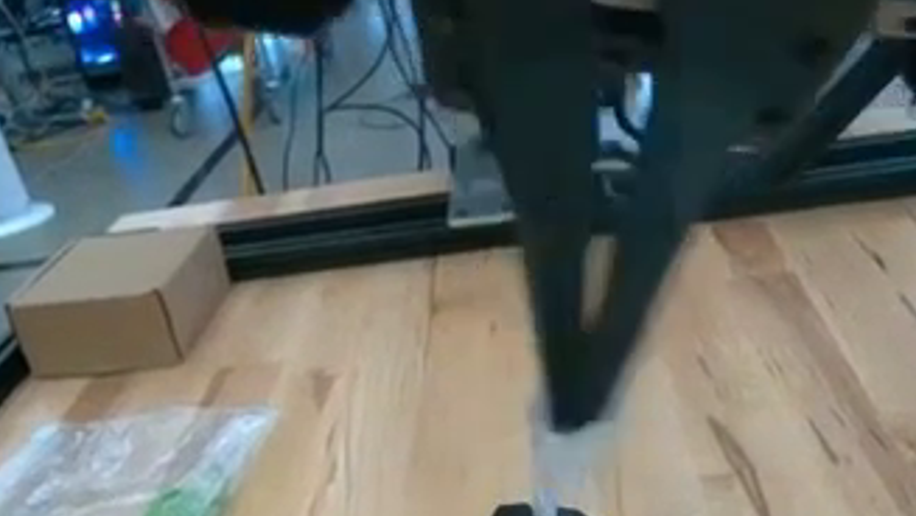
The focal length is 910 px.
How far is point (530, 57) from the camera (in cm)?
13.8
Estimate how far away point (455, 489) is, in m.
0.423
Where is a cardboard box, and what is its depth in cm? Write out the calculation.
Pixel: (116, 304)
Opposite edges: (9, 316), (226, 289)
Apparent span = sqrt((226 - 9)^2 + (316 - 289)^2) = 219 px
Actual span: about 13.7 cm
Depth = focal length * actual span / apparent span = 910 * 13.7 / 219 = 56.9 cm
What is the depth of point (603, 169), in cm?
14.8
